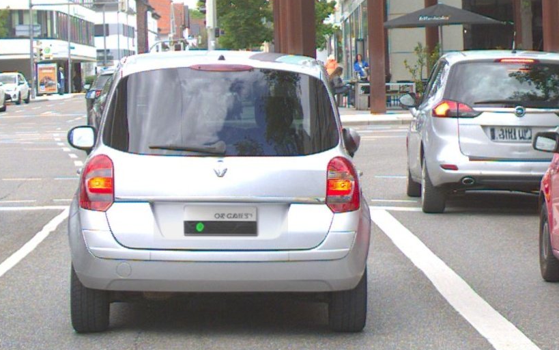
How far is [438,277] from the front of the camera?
16.6 m

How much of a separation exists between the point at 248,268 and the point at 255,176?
1.56 feet

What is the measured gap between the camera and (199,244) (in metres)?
12.3

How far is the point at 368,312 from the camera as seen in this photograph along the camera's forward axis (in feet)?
41.3

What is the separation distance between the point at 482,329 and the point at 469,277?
11.4 feet

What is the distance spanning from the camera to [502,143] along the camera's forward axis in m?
23.0

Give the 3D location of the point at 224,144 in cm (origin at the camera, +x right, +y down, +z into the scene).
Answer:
(-29, -16, 1240)

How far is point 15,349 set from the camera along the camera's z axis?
1234 cm

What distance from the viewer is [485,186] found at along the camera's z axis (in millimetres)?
23940

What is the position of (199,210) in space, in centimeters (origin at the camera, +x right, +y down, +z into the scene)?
(-42, 19, 1230)

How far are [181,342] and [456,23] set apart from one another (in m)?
57.1

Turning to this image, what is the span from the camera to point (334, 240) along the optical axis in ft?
40.5

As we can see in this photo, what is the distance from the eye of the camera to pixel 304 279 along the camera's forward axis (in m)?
12.3

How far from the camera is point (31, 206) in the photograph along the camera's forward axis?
83.1 ft

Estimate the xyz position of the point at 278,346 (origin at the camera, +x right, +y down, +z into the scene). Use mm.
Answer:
(-2, 911, 12561)
